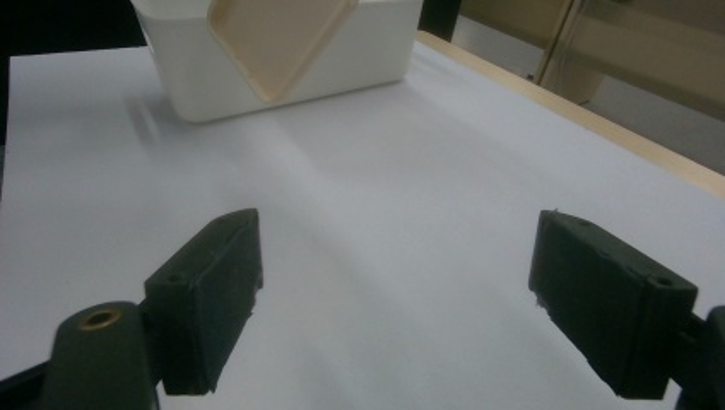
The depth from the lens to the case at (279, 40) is 9.4 inches.
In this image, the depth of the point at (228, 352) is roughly 3.1 inches.
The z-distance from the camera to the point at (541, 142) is 14.0 inches.
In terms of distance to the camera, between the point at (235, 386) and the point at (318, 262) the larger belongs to the point at (318, 262).
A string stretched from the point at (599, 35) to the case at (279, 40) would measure 52.4 inches.
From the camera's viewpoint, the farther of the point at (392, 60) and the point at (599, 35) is the point at (599, 35).
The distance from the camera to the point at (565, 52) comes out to 53.7 inches.
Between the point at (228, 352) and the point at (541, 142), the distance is 14.0 inches.
